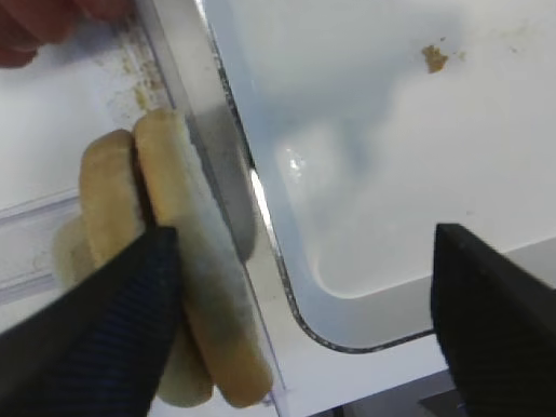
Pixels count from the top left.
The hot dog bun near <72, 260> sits 15.5cm from the camera.
